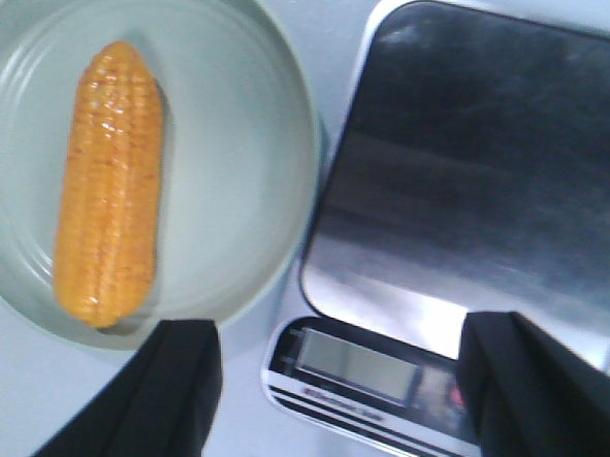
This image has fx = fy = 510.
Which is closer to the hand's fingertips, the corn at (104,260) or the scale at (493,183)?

The scale.

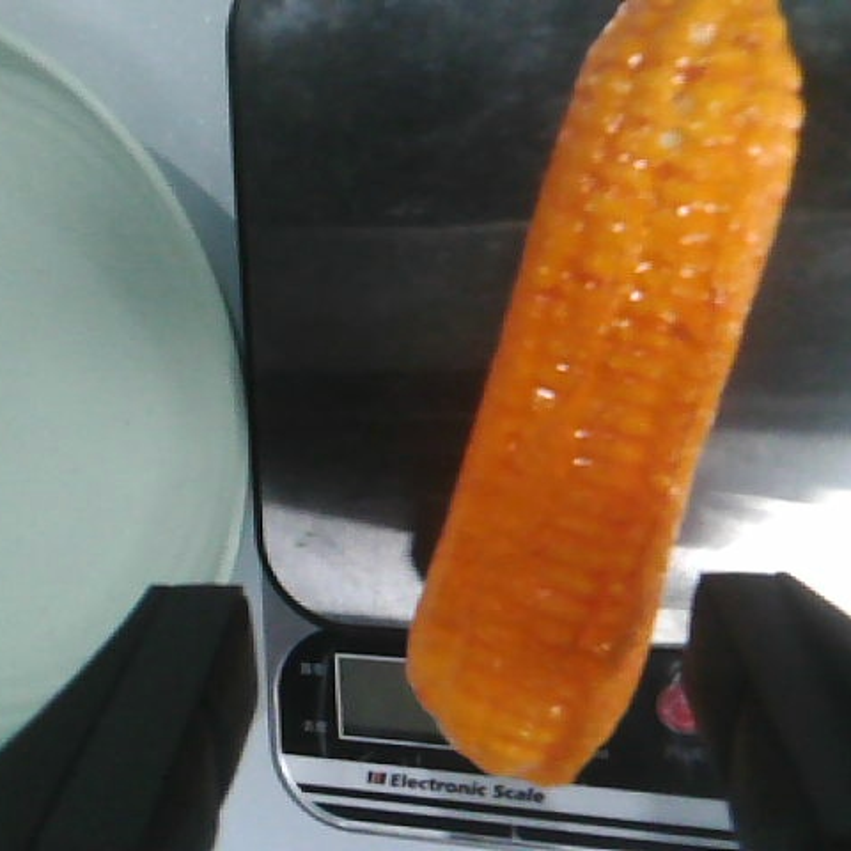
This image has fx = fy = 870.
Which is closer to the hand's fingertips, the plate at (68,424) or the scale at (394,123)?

The scale.

